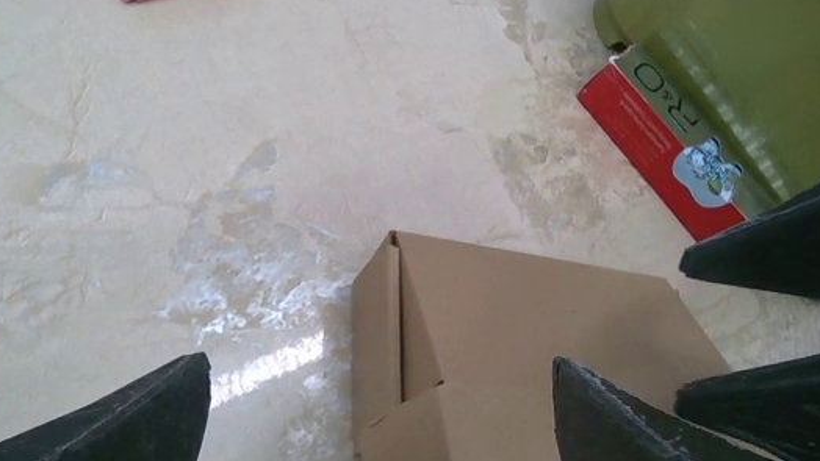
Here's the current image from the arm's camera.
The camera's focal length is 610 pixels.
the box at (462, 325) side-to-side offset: 30 millimetres right.
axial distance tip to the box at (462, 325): 75 millimetres.
